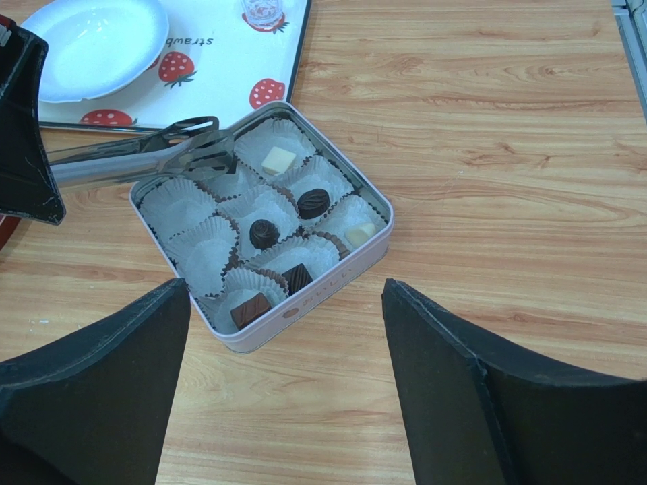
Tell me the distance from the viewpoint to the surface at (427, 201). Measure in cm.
The camera is separated from the surface at (427, 201) by 44.1 centimetres.
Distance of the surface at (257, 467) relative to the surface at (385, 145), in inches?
The distance from the surface at (385, 145) to the surface at (257, 467) is 13.1 inches.
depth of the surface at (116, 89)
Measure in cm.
The distance from the camera to the surface at (116, 89) is 47.0 centimetres.
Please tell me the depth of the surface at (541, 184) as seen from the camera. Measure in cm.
The surface at (541, 184) lies at roughly 44.6 centimetres from the camera.
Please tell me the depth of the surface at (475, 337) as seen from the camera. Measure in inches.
From where the picture was taken, the surface at (475, 337) is about 3.7 inches away.
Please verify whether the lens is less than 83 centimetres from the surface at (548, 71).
Yes
